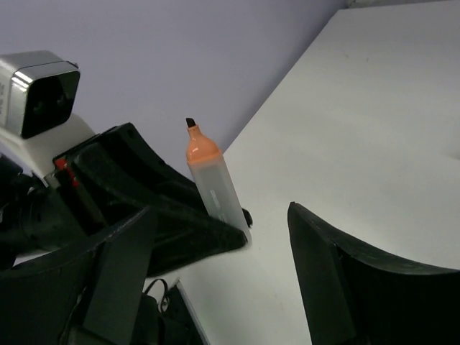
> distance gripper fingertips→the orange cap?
Approximately 48 mm
